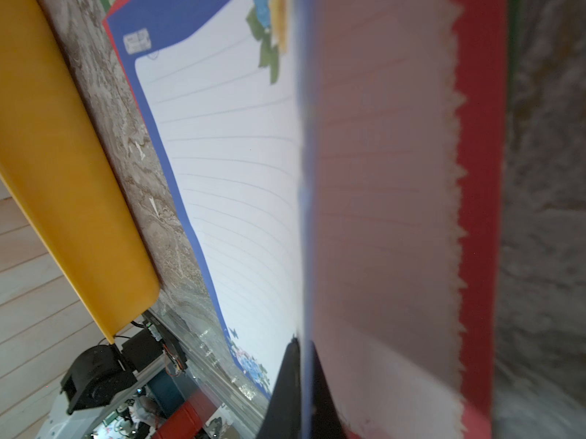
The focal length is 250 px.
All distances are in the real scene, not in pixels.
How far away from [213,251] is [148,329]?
17.44 inches

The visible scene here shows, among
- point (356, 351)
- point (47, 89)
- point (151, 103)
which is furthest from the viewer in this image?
point (47, 89)

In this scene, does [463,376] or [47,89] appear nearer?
[463,376]

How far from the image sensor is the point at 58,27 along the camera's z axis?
196 mm

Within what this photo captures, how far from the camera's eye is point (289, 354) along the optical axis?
0.277ft

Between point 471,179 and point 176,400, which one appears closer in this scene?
point 471,179

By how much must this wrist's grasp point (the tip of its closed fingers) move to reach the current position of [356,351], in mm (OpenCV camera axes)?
(24, 5, 13)

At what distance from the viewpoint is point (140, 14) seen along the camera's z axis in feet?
0.35

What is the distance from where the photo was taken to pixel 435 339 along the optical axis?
0.256 feet

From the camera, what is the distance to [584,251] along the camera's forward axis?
47 mm

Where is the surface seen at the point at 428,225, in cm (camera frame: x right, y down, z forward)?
(3.6, 0.1, 6.4)

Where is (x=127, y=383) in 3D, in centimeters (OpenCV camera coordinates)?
(-28.6, 26.7, 44.1)

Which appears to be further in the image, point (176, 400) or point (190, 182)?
point (176, 400)

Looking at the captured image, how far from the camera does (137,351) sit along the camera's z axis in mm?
469

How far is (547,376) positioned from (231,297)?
165mm

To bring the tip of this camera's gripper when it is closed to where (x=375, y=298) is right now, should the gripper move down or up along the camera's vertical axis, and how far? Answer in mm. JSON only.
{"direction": "up", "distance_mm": 23}

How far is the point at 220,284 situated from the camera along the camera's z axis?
186 millimetres

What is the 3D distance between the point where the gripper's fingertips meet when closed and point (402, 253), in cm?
5.4

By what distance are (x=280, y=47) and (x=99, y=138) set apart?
0.26m

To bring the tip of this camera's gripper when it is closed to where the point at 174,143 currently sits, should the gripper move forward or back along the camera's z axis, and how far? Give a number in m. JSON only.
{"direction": "forward", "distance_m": 0.044}

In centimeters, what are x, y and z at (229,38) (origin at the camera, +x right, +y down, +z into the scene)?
(-2.0, -5.4, 7.8)

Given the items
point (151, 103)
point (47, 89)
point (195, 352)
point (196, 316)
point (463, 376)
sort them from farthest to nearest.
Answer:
1. point (195, 352)
2. point (196, 316)
3. point (47, 89)
4. point (151, 103)
5. point (463, 376)

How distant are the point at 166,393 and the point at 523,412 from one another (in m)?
0.97

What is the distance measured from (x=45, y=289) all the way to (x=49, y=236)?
1.918 feet

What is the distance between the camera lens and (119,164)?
0.782 feet

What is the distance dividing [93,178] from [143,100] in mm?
145

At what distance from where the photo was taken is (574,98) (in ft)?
0.13
